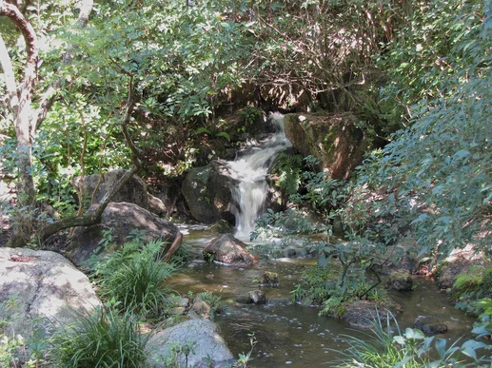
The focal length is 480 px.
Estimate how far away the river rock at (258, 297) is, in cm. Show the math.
Edge pixels: (249, 297), (266, 297)
Real span ≈ 26.8 cm
Span in the image = 266 - 249 = 17 px
Distance from the camera = focal length × real span / span in the image = 480 × 26.8 / 17 = 756.7 cm
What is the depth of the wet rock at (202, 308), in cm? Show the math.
Edge pixels: (192, 304), (211, 313)
Real span ≈ 29.2 cm
Span in the image = √((211 - 192)² + (313 - 304)²) = 21 px
Distance from the camera = focal length × real span / span in the image = 480 × 29.2 / 21 = 667.4 cm
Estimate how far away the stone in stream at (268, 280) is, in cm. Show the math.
Edge pixels: (259, 279), (279, 279)
Real span ≈ 35.0 cm
Span in the image = 279 - 259 = 20 px
Distance from the camera = focal length × real span / span in the image = 480 × 35.0 / 20 = 840.0 cm
